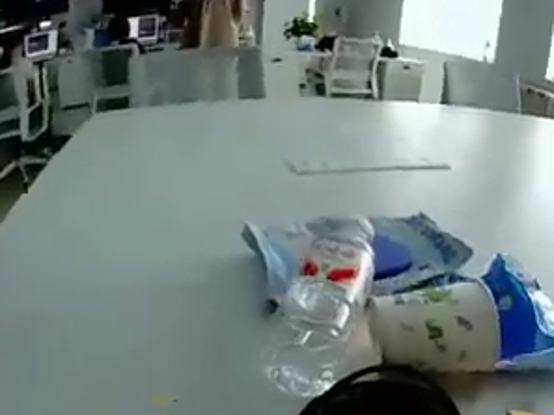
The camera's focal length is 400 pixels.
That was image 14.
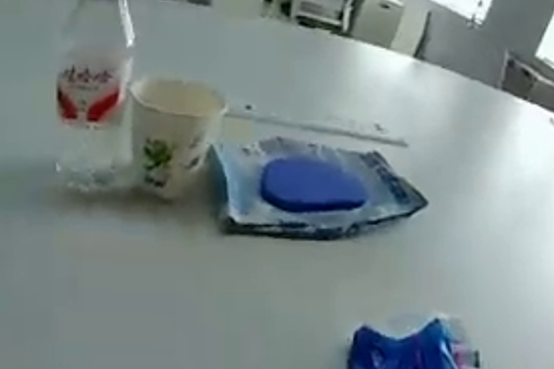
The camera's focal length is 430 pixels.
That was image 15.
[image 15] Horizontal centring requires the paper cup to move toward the right.
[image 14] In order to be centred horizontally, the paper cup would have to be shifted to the left.
